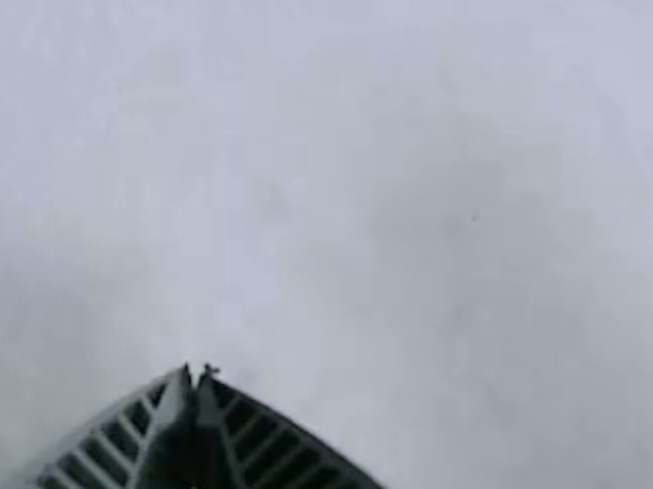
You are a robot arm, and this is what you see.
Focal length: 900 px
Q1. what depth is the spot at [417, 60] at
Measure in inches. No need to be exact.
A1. That's 7 in.

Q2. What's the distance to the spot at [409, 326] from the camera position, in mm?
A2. Roughly 161 mm from the viewpoint.

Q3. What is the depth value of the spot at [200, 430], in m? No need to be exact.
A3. I'd say 0.12 m.

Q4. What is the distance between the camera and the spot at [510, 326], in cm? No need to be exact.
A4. Looks like 16 cm.

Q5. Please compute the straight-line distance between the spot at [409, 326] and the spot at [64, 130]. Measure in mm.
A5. Around 72 mm, point to point.

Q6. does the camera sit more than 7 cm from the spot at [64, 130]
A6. Yep

